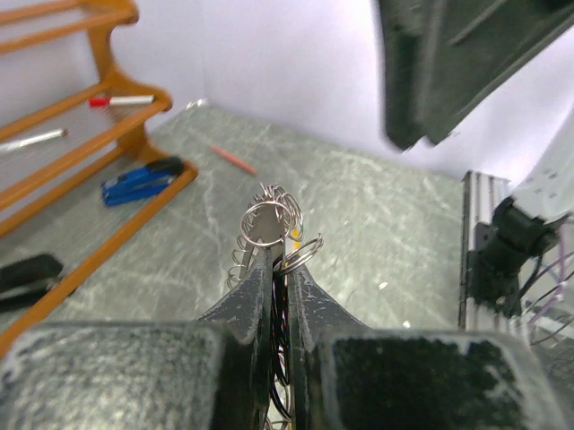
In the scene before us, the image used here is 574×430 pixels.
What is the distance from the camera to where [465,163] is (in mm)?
821

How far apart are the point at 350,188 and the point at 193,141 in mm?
372

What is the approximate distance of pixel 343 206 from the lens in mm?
691

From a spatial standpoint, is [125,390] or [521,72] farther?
[521,72]

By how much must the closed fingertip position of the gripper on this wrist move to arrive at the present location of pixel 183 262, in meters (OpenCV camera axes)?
(-0.164, 0.052, 0.406)

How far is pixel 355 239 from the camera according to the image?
62.8cm

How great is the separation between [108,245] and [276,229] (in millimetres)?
470

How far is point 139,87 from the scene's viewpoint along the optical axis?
1.989 feet

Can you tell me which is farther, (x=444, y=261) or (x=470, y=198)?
(x=470, y=198)

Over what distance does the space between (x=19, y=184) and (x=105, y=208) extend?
8.04 inches

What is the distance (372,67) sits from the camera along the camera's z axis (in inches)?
30.21

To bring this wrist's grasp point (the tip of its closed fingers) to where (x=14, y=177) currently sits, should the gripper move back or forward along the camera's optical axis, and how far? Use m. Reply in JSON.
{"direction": "forward", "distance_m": 0.285}

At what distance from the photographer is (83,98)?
58.7 cm

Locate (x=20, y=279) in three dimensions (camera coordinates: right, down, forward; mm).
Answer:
(-340, 79, 444)

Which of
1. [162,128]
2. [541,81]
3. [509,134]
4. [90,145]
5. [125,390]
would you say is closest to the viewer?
[125,390]

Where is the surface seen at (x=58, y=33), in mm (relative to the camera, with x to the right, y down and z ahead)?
(-284, -230, 434)

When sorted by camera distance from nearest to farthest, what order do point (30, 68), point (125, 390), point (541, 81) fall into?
1. point (125, 390)
2. point (30, 68)
3. point (541, 81)

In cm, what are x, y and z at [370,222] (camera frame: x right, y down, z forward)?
(16.0, 1.0, 66.4)

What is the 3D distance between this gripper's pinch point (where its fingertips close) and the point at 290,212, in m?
0.022

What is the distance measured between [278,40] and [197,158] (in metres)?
0.334

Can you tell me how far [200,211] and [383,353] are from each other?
63.2cm

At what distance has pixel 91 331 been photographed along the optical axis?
0.035 metres

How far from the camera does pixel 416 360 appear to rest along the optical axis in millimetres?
33

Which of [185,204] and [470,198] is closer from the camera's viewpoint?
[185,204]

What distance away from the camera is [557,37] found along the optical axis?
131mm

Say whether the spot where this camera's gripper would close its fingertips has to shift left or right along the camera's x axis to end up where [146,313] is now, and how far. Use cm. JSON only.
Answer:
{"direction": "left", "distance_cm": 19.5}

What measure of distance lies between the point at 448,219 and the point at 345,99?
1.194 ft
